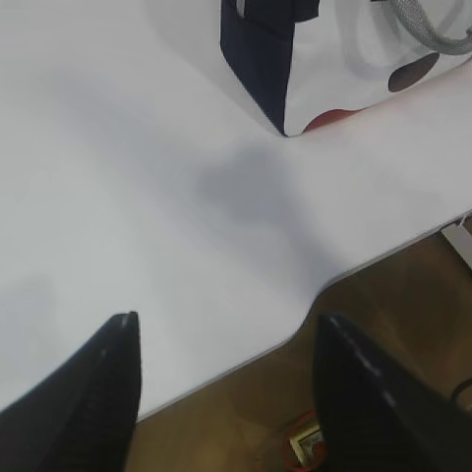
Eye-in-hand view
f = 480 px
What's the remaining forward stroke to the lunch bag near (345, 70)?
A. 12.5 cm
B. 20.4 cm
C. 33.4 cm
C
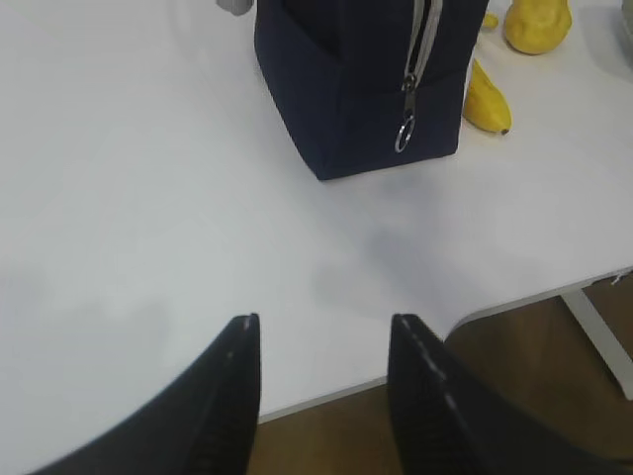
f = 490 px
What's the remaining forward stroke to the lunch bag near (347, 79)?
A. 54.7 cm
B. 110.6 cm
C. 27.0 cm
C
